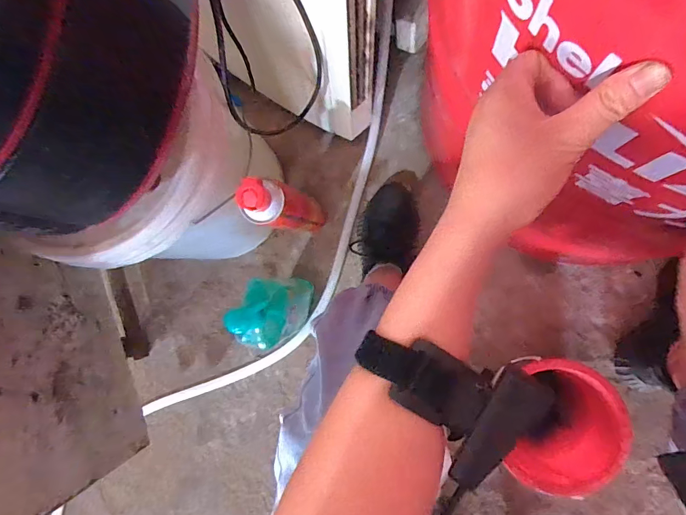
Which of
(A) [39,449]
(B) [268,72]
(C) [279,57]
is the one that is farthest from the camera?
(B) [268,72]

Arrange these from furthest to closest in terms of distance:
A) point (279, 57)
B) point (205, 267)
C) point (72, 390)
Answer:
point (205, 267), point (279, 57), point (72, 390)

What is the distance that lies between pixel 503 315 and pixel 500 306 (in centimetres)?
1.8

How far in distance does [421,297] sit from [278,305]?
0.419 metres

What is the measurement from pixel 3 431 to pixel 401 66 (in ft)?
2.648

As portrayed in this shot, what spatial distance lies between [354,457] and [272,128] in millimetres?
738

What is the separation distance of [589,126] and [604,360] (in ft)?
2.128

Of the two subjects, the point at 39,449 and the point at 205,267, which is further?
the point at 205,267

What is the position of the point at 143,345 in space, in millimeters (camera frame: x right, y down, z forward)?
(-399, 176, 840)

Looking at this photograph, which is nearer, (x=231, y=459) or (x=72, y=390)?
(x=72, y=390)

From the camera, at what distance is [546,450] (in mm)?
628

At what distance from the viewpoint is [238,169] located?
543 mm

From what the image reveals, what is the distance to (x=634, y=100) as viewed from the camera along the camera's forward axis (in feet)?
0.665

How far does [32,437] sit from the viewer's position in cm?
47.4

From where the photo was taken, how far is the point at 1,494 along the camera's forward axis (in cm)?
41.7

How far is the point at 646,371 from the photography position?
2.184 ft

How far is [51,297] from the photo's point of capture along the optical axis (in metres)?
0.580

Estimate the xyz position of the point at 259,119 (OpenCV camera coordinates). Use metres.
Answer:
(-0.162, -0.270, 0.810)

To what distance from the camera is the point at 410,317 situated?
22.0 cm

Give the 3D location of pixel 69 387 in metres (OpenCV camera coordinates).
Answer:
(-0.360, 0.172, 0.555)

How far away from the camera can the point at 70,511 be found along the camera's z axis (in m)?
0.883

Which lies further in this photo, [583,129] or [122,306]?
[122,306]

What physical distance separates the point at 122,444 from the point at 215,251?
12.73 inches
